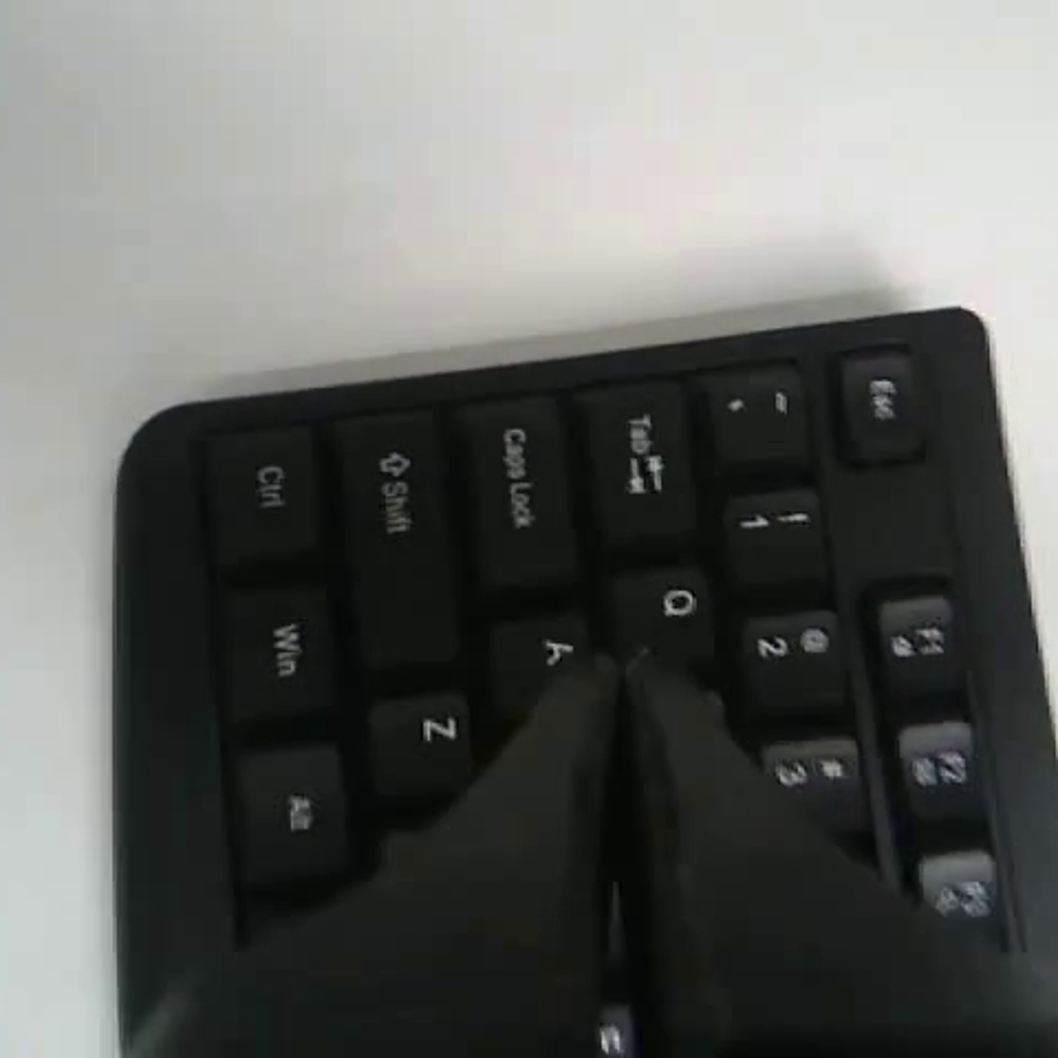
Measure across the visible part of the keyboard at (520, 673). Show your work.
Actual span: about 14.2 cm
Opposite edges: (115, 696), (1037, 645)
Apparent span = sqrt((1037 - 115)^2 + (696 - 645)^2) = 923 px
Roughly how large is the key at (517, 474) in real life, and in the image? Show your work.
Actual span: about 2.9 cm
Opposite edges: (509, 401), (531, 587)
Apparent span = sqrt((531 - 509)^2 + (587 - 401)^2) = 187 px
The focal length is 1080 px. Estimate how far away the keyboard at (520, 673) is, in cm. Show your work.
Distance = focal length * actual span / apparent span = 1080 * 14.2 / 923 = 16.6 cm
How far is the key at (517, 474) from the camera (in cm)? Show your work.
Distance = focal length * actual span / apparent span = 1080 * 2.9 / 187 = 16.7 cm
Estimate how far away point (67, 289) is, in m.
0.186
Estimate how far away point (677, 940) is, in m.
0.063
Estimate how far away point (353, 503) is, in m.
0.168
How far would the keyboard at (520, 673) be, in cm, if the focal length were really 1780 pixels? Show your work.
Distance = focal length * actual span / apparent span = 1780 * 14.2 / 923 = 27.4 cm
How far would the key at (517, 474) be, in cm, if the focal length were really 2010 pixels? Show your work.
Distance = focal length * actual span / apparent span = 2010 * 2.9 / 187 = 31.2 cm
